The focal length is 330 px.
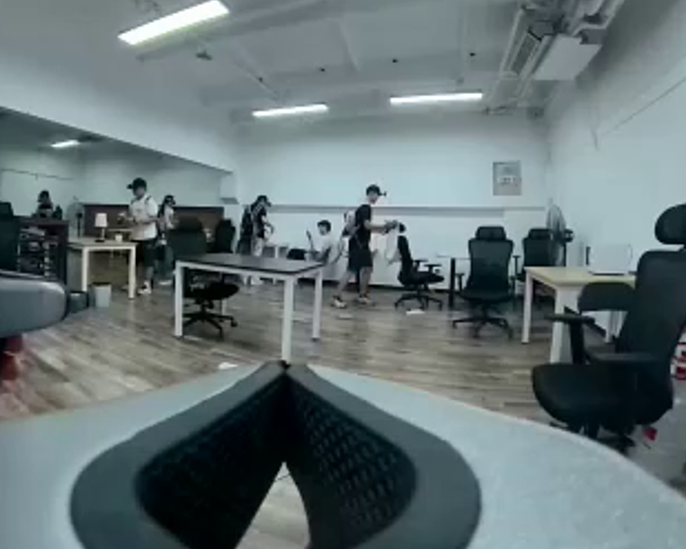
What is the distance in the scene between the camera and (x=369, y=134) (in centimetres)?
528.9

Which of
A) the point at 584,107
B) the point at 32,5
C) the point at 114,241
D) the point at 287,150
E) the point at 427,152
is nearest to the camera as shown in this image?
the point at 32,5

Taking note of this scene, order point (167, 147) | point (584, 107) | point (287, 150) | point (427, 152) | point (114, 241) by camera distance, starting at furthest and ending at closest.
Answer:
point (287, 150) → point (427, 152) → point (167, 147) → point (114, 241) → point (584, 107)

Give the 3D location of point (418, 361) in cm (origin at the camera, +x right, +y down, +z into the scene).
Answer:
(62.1, 71.5, 280.8)

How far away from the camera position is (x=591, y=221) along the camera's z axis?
3.428 meters

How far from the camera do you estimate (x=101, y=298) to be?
3333 mm

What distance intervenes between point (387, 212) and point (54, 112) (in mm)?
4880

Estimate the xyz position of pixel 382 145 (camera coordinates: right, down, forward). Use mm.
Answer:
(703, -2091, 5271)

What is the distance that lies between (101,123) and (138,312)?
2.353m

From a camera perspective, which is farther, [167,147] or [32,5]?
[167,147]

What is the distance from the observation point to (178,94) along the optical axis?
163.53 inches

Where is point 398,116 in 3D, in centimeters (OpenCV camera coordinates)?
(97.7, -254.0, 512.0)

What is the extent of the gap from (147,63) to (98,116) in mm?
1144

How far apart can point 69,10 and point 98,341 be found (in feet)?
11.707

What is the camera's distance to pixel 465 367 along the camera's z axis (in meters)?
2.684

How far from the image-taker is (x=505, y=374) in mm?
2537

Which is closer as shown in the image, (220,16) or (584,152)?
(220,16)

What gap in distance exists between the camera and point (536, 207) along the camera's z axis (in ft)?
15.933

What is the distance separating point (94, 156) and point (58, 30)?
2.919 meters

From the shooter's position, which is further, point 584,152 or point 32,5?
point 584,152

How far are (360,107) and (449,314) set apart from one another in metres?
3.362

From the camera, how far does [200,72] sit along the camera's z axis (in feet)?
13.111

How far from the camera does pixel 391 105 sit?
482.4 cm
